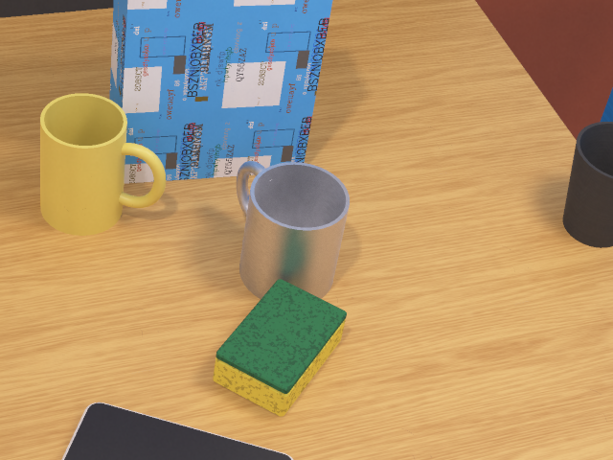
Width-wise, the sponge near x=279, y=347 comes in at 6.8 cm.
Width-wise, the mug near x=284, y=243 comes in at 7.8 cm.
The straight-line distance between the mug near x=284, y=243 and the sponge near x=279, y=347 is 8.2 cm.
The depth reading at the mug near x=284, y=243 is 102.7 cm.
